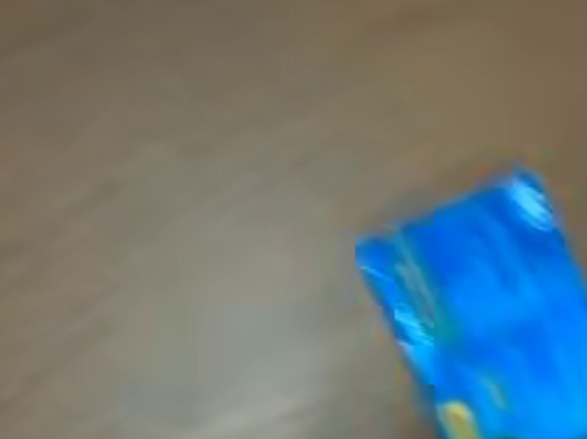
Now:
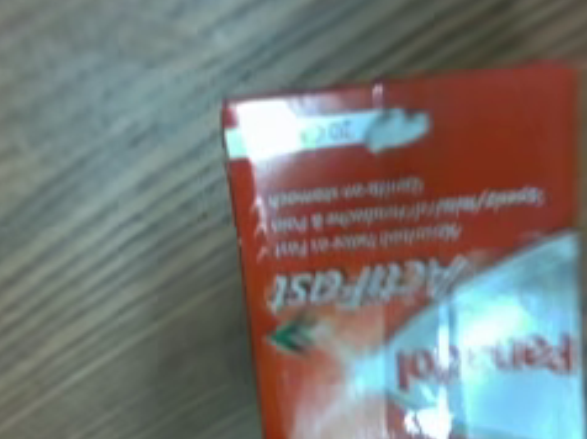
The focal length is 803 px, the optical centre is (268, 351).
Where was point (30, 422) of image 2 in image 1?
out of view
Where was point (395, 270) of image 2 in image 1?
out of view
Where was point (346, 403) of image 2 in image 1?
out of view
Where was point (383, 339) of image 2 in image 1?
out of view
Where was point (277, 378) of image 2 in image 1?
out of view
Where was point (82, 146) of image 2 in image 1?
out of view
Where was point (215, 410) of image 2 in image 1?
out of view
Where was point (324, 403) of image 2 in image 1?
out of view
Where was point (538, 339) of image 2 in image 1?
out of view
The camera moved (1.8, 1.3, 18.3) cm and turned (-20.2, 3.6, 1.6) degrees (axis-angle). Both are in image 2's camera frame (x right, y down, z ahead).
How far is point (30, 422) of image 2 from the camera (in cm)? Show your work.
Same point in image 1: out of view, so can't triangulate
Depth ≈ 21.1 cm
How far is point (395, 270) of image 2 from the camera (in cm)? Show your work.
Same point in image 1: out of view, so can't triangulate
Depth ≈ 16.3 cm
